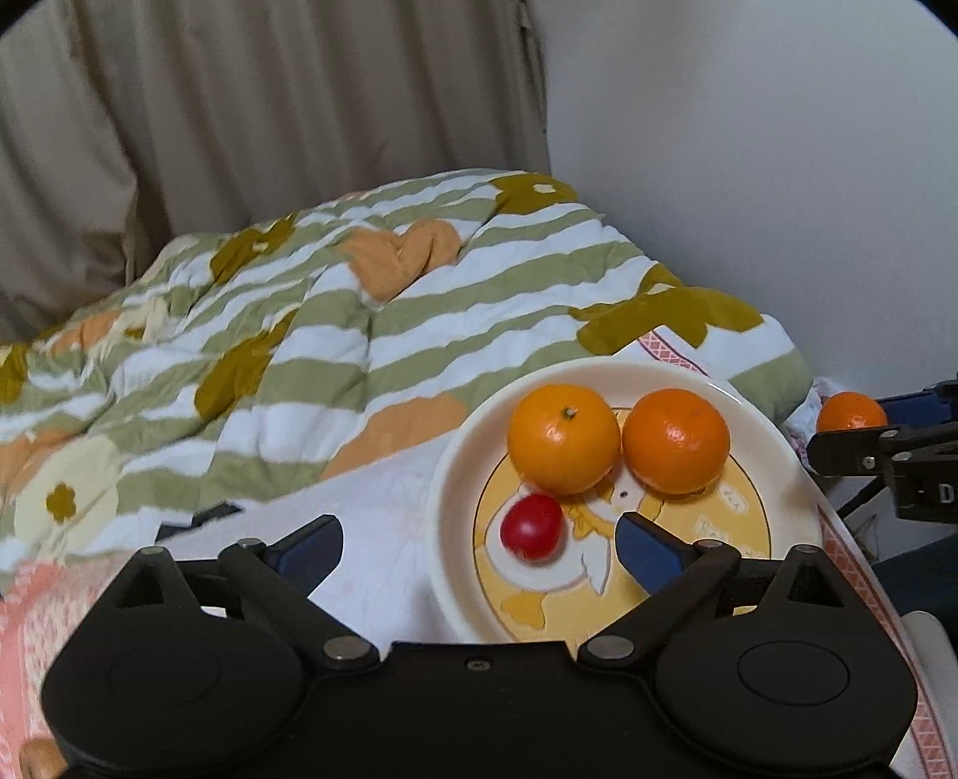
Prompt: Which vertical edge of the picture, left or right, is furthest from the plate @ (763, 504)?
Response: left

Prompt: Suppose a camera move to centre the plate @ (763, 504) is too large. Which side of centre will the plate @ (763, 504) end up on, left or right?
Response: left

